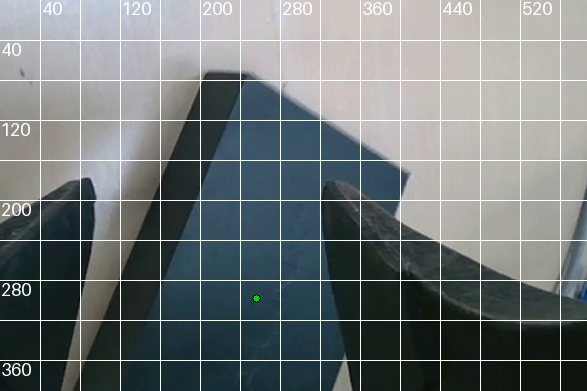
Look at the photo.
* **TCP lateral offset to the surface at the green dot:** 1.5cm right
